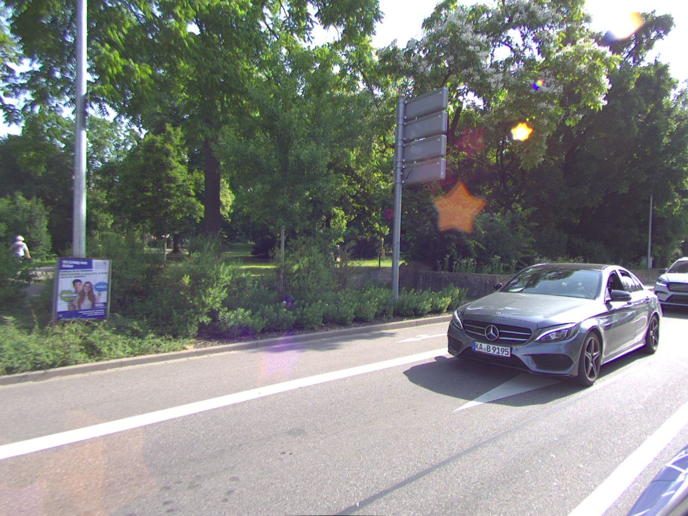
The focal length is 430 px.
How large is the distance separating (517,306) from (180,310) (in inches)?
212

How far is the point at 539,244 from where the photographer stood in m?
19.0

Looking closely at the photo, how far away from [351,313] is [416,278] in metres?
6.89

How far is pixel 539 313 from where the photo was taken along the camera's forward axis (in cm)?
520

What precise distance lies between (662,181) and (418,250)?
15.4 metres

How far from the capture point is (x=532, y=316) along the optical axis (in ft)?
17.0

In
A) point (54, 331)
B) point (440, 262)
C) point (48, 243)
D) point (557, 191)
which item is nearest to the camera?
point (54, 331)

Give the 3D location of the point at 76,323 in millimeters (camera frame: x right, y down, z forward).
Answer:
(-3696, 866, 5838)

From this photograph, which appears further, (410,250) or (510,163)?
(510,163)

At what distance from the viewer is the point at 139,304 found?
724 centimetres

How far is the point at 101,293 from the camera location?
20.5ft

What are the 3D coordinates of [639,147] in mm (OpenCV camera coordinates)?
(13343, -4817, 19484)

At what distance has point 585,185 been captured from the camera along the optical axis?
20.3m

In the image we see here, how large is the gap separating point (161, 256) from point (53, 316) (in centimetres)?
254

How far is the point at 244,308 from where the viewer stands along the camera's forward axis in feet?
26.4

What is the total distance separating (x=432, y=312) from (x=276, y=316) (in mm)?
4413

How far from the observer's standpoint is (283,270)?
27.7 ft

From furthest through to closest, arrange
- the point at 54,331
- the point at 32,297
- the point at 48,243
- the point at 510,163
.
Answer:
the point at 48,243 → the point at 510,163 → the point at 32,297 → the point at 54,331

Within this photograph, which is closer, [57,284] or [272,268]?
[57,284]

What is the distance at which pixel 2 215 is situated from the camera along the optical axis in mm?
22538

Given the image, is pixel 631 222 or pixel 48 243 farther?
pixel 48 243

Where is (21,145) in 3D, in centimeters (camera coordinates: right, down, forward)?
(-858, -287, 1119)

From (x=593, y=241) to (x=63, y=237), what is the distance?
37.1m
